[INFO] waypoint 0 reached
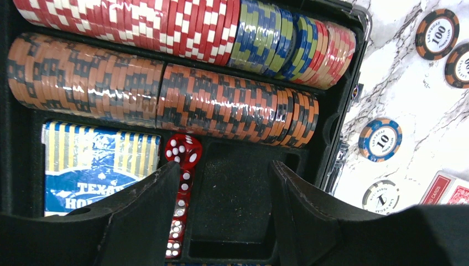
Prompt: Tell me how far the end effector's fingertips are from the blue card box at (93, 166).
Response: 8.2 cm

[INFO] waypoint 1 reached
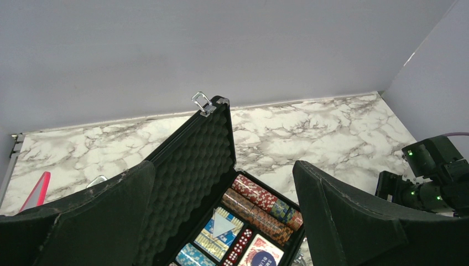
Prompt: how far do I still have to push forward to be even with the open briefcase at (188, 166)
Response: 15.2 cm

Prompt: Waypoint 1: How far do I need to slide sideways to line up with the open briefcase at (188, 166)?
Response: 7.8 cm left

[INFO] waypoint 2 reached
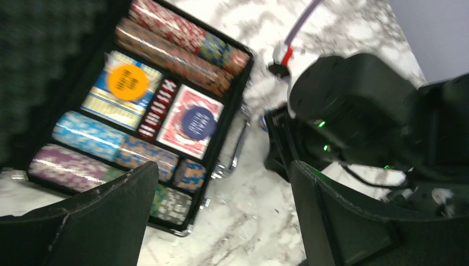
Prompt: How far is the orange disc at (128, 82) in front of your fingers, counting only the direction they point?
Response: 17.2 cm

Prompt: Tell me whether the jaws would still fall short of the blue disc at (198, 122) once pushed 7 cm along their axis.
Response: yes

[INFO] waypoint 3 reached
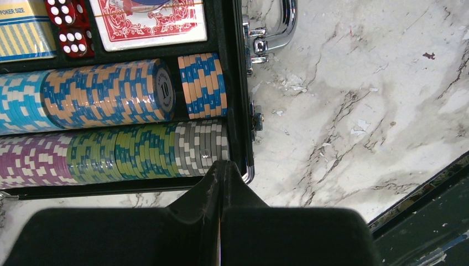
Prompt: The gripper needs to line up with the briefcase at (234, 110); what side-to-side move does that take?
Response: 0.6 cm right

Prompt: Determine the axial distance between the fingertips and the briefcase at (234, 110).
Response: 2.4 cm

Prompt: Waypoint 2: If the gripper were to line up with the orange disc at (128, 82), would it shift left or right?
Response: left

